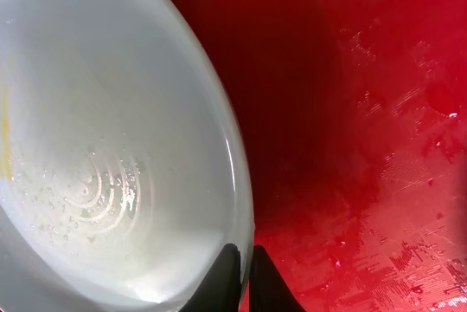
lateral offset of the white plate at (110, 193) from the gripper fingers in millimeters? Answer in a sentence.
It's 59 mm to the left.
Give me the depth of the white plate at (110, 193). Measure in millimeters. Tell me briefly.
Estimated at 123 mm.
